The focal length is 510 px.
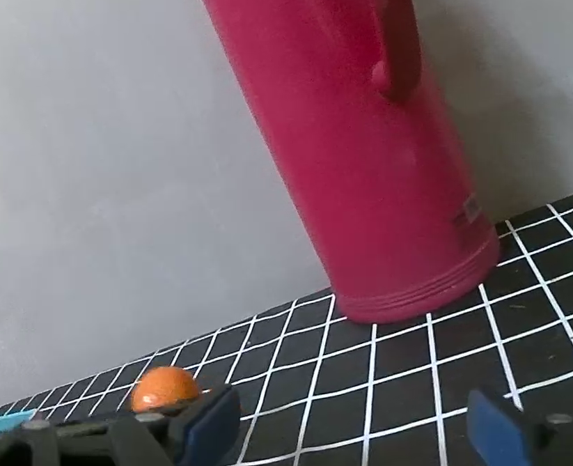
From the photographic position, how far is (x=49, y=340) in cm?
57.5

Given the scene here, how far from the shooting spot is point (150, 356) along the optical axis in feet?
1.623

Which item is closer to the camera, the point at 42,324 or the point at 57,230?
the point at 57,230

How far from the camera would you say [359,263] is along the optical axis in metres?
0.339

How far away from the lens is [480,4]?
377 mm

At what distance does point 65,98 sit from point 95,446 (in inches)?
18.36

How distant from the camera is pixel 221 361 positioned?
408 millimetres

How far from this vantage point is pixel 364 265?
0.338 m

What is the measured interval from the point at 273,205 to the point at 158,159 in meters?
0.118

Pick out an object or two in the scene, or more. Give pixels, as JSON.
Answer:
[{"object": "held orange", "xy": [165, 388]}]

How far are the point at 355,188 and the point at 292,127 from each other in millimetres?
56

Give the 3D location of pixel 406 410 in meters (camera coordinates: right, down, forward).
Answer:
(0.060, 0.090, 0.248)

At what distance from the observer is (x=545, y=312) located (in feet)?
0.874

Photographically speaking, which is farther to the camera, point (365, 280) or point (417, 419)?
point (365, 280)

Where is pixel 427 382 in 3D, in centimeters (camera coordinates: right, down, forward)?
(7.5, 8.0, 26.3)

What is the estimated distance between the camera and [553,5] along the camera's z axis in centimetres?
36.2

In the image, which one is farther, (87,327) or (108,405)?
(87,327)

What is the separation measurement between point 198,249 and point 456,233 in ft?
0.846
